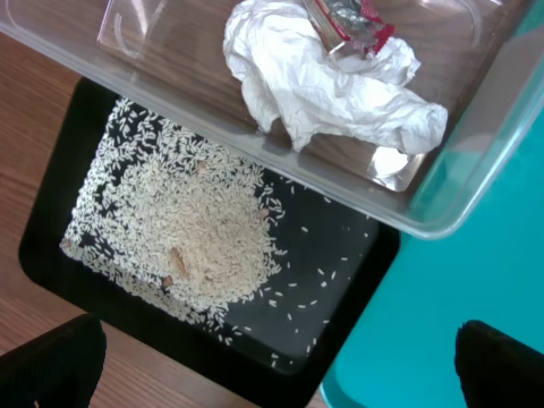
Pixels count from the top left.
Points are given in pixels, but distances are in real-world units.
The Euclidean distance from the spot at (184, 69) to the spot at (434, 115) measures 20 centimeters.
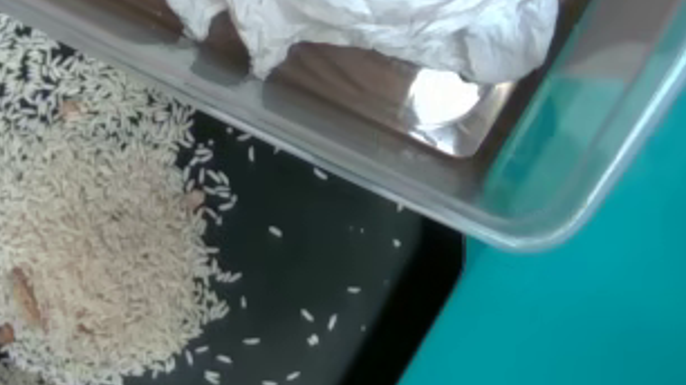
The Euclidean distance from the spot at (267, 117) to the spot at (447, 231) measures 11 centimeters.
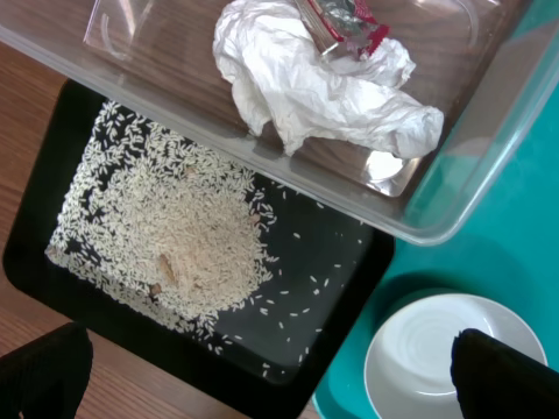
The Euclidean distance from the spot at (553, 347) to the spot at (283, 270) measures 22 centimeters.
